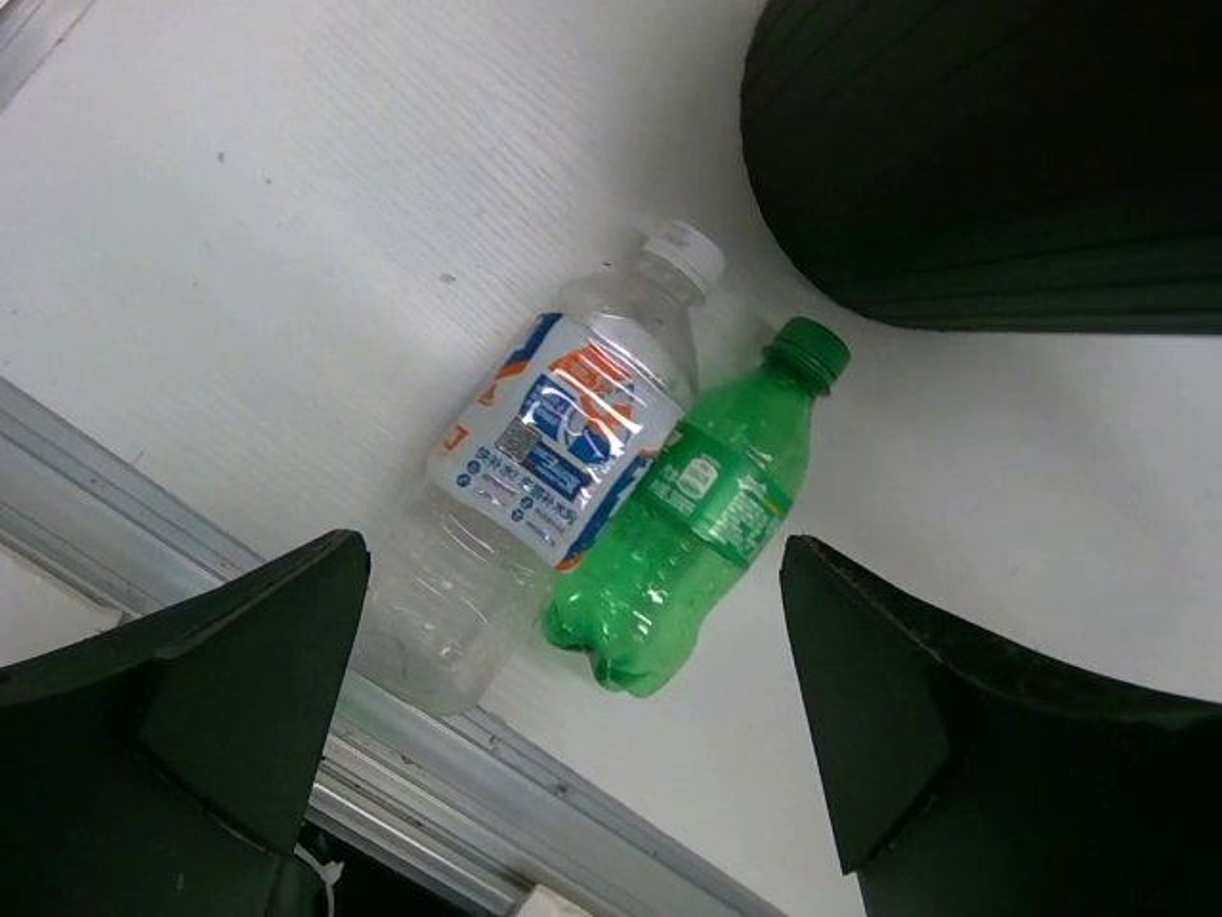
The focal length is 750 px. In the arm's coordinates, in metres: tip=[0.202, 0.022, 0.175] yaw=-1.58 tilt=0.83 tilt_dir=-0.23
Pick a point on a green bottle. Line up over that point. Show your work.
Green bottle: at (722, 482)
Where the gripper would land: (507, 490)
Error right in the image ≈ 0.077 m
Error up in the image ≈ 0.001 m
Image right, in the arm's axes = (cos(yaw), sin(yaw)) = (cos(-1.58), sin(-1.58)) = (-0.009, -1.000)
Image up, in the arm's axes = (-sin(yaw), cos(yaw)) = (1.000, -0.009)
Move = error right × image right + error up × image up = 0.077 × (-0.009, -1.000) + 0.001 × (1.000, -0.009) = (0.000, -0.077) m
New position = tip + move = (0.202, 0.022) + (0.000, -0.077) = (0.202, -0.055) m
Distance to move = √(0.000² + (-0.077)²) = 0.077 m
Already lined up (within 0.02 m)? 0.077 ≥ 0.02, so no
